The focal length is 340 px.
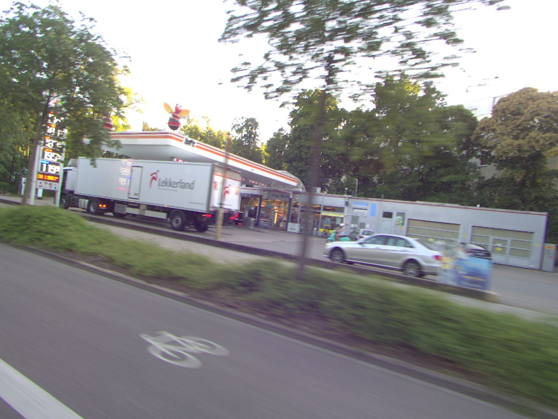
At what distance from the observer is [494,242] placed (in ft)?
91.7

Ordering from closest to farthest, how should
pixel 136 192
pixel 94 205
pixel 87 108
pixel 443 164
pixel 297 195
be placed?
1. pixel 87 108
2. pixel 136 192
3. pixel 94 205
4. pixel 297 195
5. pixel 443 164

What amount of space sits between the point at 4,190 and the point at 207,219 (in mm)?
36837

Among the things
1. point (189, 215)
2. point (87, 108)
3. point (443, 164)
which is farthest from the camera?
point (443, 164)

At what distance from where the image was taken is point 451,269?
10043 millimetres

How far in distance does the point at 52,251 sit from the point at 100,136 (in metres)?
3.89

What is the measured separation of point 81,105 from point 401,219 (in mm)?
27063

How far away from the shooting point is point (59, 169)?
2068 centimetres

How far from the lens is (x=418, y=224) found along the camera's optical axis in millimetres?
30681

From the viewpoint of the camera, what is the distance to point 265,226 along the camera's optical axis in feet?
121

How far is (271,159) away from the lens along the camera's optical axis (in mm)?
53123

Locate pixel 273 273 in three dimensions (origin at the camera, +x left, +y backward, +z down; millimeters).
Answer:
(99, -6068, 1090)

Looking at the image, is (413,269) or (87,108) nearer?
(87,108)

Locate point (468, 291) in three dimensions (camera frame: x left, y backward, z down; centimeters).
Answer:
(-484, -899, 201)

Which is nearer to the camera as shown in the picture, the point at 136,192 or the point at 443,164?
the point at 136,192

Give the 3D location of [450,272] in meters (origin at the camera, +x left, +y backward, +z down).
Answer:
(-4.89, -10.02, 1.75)

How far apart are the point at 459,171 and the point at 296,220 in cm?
2700

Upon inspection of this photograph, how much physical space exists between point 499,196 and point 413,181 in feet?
36.4

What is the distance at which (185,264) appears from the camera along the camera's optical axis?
22.6 feet

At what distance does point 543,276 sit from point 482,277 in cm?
1633

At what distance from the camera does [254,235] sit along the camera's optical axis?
2523 centimetres

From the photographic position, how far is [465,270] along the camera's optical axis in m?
9.91

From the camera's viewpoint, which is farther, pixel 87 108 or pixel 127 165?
pixel 127 165
